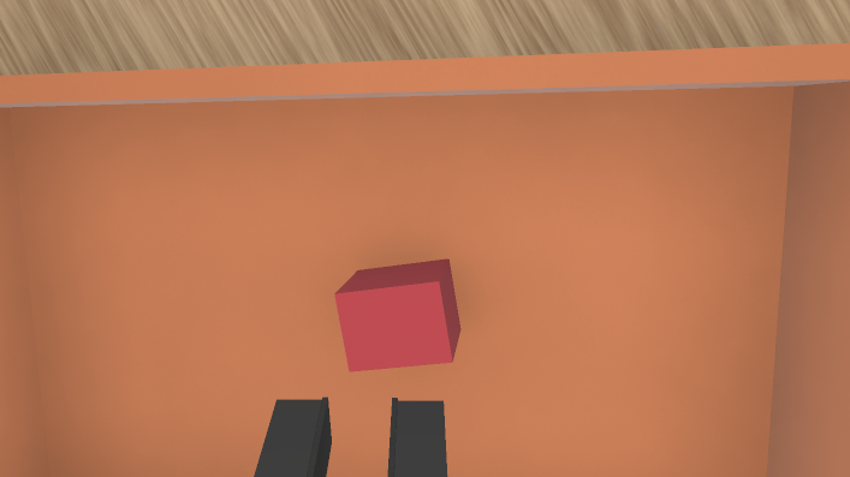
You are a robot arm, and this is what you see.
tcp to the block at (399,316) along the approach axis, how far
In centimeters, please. Approximately 5.4 centimeters.
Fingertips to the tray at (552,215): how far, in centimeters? 9.1 centimeters.
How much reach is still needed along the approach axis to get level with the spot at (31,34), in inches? I'd say 4.7 inches.
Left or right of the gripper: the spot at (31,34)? Left for the spot at (31,34).
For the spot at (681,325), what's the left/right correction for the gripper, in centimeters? Around 8.2 centimeters to the right.
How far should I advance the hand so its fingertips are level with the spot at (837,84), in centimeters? That'd be 5.9 centimeters.
